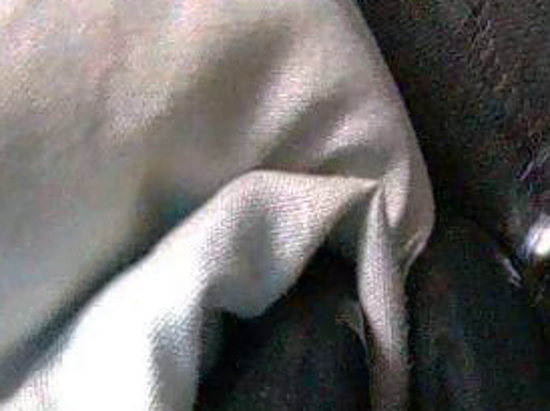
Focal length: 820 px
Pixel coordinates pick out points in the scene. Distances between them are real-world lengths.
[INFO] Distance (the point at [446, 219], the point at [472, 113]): 2.1 centimetres.
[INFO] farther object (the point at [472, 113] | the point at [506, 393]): The point at [472, 113].
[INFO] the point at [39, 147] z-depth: 7.1 centimetres.
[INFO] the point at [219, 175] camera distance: 8.1 centimetres.
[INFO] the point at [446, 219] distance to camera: 8.9 centimetres.
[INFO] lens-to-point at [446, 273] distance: 7.9 centimetres.
